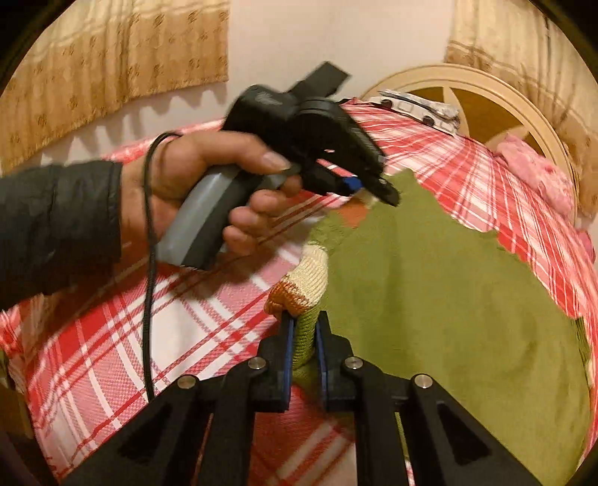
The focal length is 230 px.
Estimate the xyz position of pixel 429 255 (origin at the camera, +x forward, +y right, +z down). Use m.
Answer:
(0.185, 0.116, -0.002)

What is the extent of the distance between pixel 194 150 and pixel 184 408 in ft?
0.453

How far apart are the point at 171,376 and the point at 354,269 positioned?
0.147 metres

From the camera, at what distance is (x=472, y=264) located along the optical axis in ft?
0.622

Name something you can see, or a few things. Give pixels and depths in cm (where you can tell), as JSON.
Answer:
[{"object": "small green knitted sweater", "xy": [441, 284], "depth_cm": 16.4}, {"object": "round cream headboard", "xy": [486, 86]}, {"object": "black cable", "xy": [151, 262]}]

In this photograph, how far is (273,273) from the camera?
18.6cm

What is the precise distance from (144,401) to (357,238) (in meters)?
0.202

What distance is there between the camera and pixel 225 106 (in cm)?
127.6

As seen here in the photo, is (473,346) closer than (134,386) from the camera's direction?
No

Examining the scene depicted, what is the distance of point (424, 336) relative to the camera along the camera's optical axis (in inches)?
5.11

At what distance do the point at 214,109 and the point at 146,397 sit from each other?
164.7 centimetres

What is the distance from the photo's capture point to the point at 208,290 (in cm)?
16.6

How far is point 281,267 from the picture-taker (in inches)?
7.53

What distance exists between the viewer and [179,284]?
16.6 centimetres

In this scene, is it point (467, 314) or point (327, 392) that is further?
point (467, 314)

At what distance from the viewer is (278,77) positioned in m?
1.394

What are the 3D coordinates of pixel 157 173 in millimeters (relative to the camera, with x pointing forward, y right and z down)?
(120, -93, -55)

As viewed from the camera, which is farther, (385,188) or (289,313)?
(385,188)
